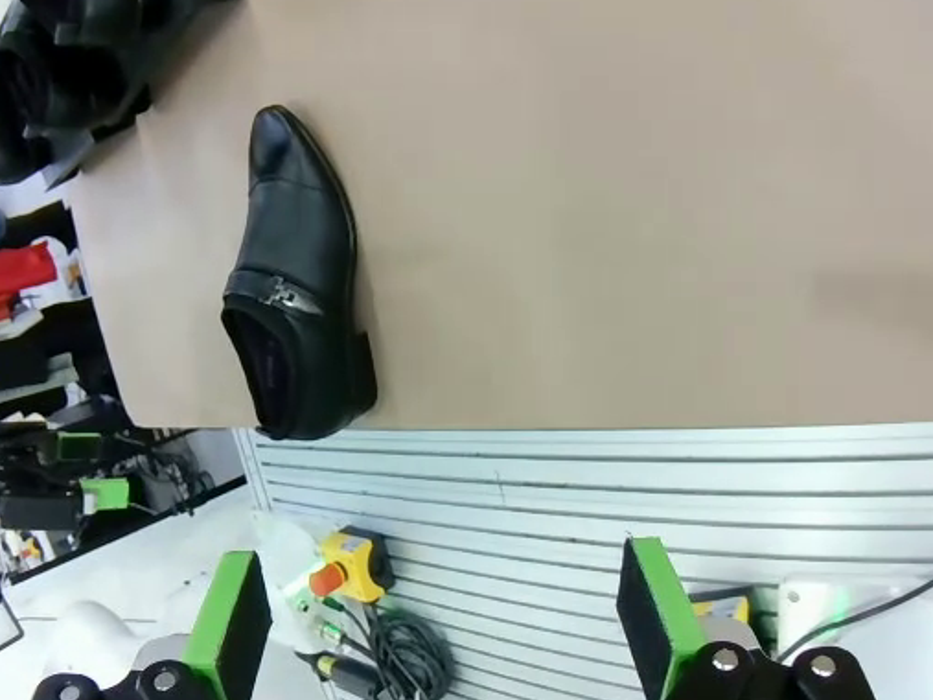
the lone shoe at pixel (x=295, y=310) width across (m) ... 0.103
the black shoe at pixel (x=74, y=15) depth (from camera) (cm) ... 46.7
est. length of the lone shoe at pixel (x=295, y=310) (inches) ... 10.6
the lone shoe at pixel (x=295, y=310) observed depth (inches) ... 19.4
